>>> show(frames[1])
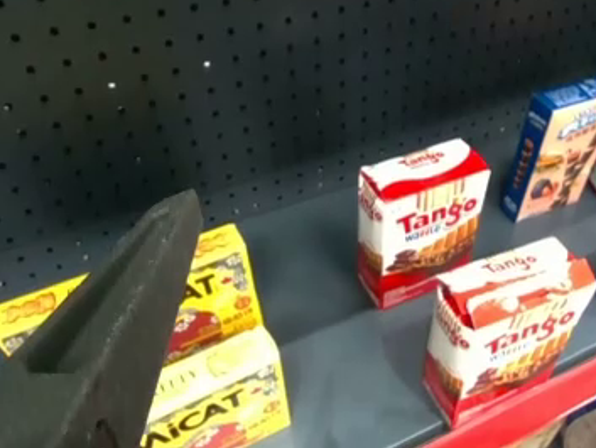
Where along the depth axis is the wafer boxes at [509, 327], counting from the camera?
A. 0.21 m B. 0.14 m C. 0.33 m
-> C
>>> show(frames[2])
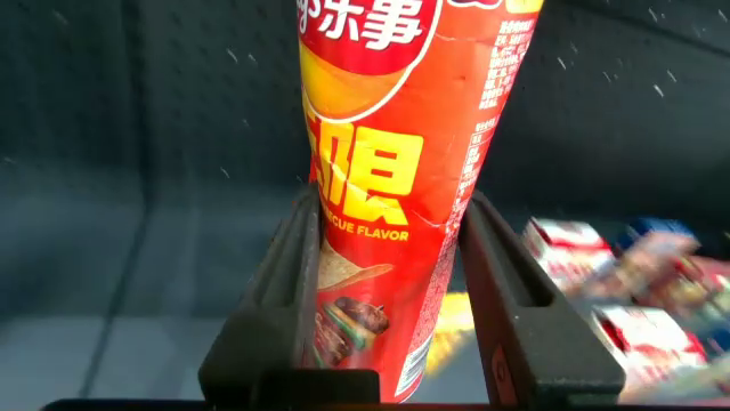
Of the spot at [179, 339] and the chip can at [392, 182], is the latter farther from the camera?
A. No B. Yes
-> A
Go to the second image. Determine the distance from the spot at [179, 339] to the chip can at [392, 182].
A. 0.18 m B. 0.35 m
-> B
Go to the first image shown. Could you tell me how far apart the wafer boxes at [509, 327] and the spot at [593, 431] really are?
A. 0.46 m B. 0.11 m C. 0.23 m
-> C
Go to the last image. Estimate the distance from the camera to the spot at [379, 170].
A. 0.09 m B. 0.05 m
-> A
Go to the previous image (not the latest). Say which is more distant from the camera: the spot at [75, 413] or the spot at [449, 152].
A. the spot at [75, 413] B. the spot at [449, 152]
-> B
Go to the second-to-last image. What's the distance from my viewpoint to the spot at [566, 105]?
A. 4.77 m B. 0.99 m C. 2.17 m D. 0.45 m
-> D
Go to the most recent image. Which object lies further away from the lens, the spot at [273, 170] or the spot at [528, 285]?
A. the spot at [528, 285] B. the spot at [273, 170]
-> B
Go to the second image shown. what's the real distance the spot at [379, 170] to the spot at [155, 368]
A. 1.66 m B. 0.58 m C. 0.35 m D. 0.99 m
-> C
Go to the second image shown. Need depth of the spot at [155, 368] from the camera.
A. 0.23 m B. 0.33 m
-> B
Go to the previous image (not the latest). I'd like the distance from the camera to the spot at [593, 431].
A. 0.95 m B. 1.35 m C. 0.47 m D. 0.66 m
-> C
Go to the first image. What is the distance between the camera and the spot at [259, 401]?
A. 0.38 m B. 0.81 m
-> A
